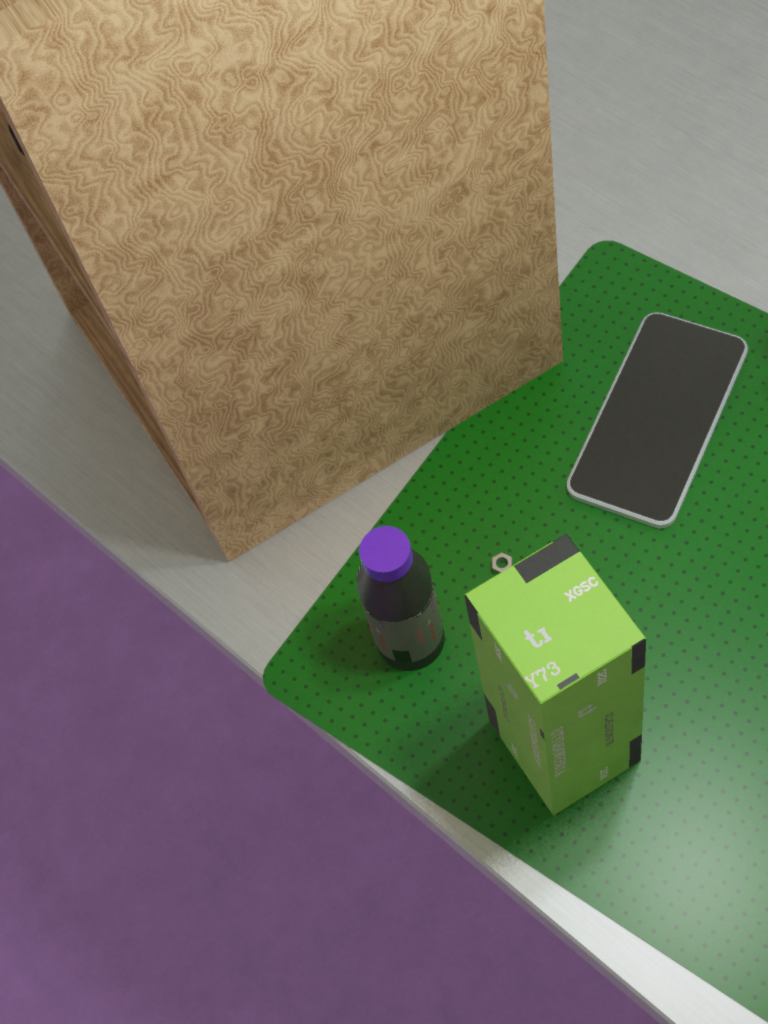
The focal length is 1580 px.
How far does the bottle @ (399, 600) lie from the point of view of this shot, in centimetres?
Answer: 93.8
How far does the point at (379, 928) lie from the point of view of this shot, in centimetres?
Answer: 166.9
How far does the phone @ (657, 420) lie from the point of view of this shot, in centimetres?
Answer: 107.9
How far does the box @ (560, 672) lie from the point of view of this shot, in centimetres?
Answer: 80.6
